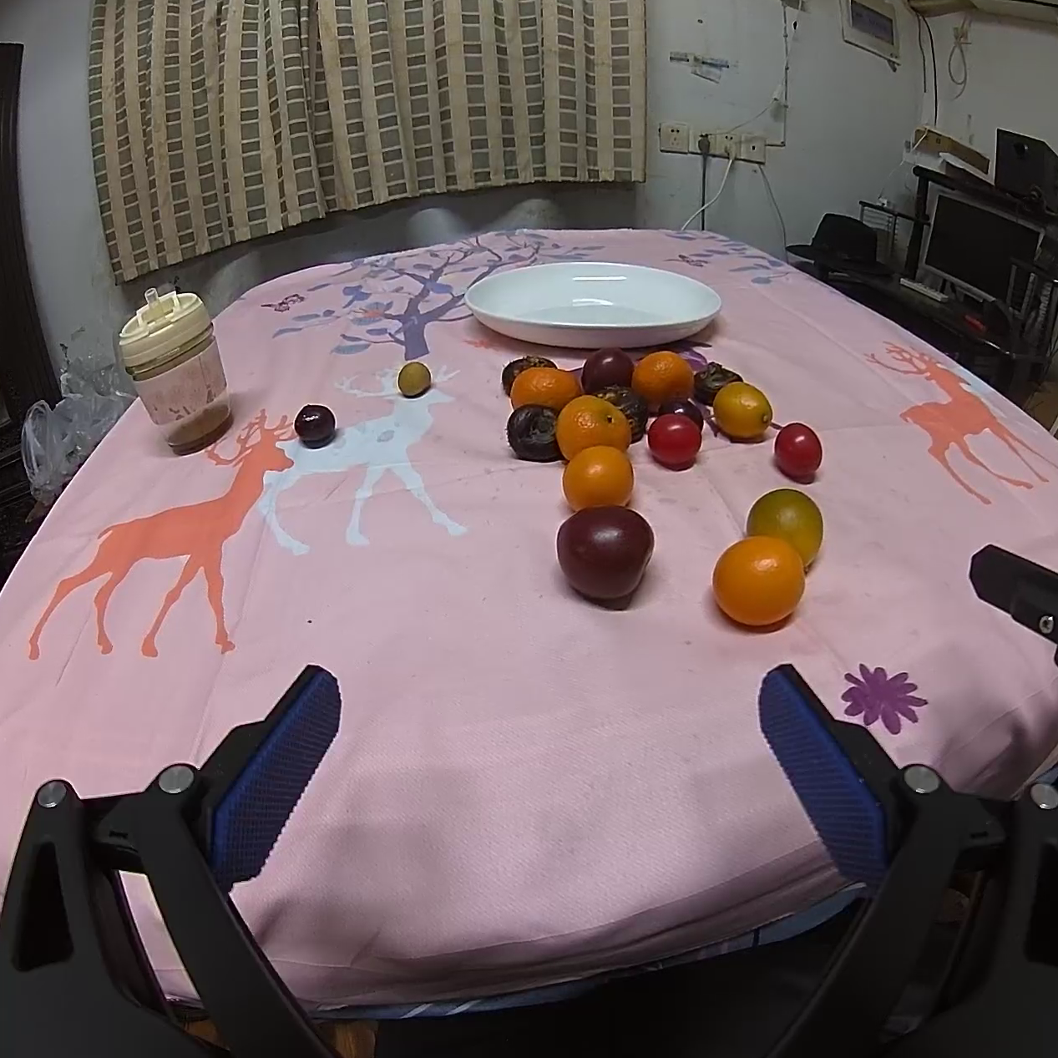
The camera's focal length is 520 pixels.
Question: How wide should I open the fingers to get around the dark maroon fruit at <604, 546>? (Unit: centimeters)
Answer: It measures about 3.9 cm.

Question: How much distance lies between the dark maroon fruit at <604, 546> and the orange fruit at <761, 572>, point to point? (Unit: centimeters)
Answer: Around 6.4 cm, point to point.

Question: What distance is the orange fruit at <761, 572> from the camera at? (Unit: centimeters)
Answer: Looks like 18.9 cm.

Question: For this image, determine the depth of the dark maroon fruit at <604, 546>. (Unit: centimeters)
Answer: It's about 20.5 cm away.

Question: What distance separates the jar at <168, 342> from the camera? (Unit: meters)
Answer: Close to 0.287 m.

